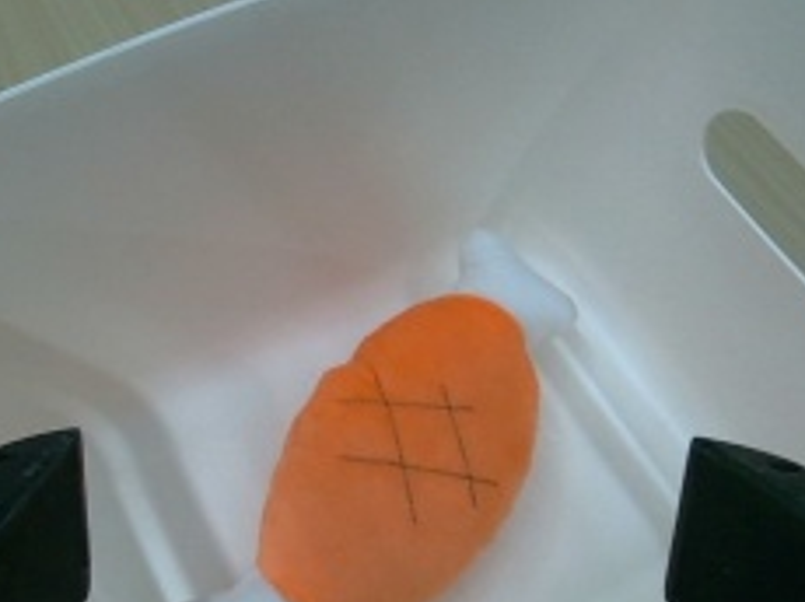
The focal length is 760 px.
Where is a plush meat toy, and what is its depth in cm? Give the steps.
Position in the image: (404, 460)
Endpoints: (302, 411), (470, 558)
Apparent span = √((470 − 302)² + (558 − 411)²) = 223 px
Real span ≈ 7.2 cm
Depth = focal length × real span ÷ apparent span = 760 × 7.2 ÷ 223 = 24.5 cm
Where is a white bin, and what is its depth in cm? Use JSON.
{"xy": [99, 260], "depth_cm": 22.2}
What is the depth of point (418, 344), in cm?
25.8
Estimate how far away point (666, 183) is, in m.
0.254
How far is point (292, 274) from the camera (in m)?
0.281
